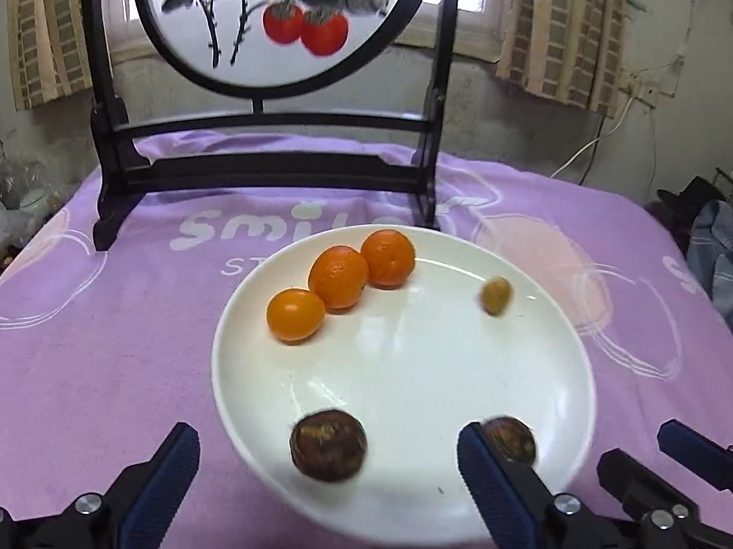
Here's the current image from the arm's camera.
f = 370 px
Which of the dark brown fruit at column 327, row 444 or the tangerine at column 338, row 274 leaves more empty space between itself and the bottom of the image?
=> the tangerine
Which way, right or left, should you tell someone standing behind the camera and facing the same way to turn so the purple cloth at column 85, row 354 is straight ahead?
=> left
